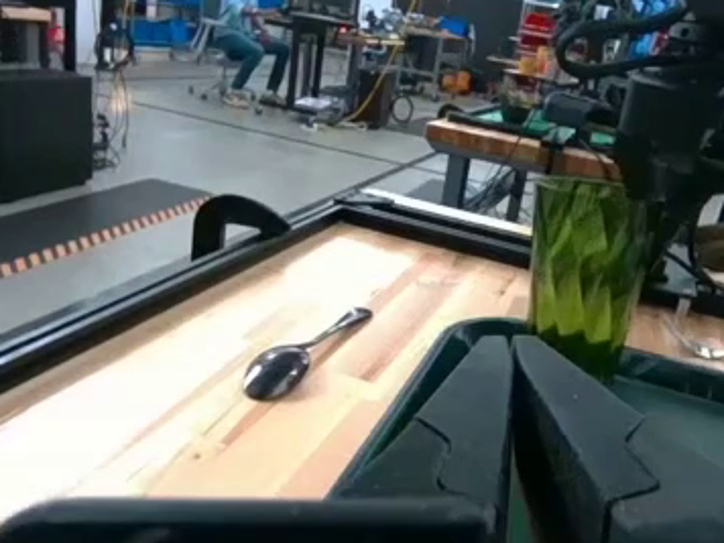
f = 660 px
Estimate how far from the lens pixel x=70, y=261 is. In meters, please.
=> The depth is 2.653 m.
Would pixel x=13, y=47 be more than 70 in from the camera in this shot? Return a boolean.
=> true
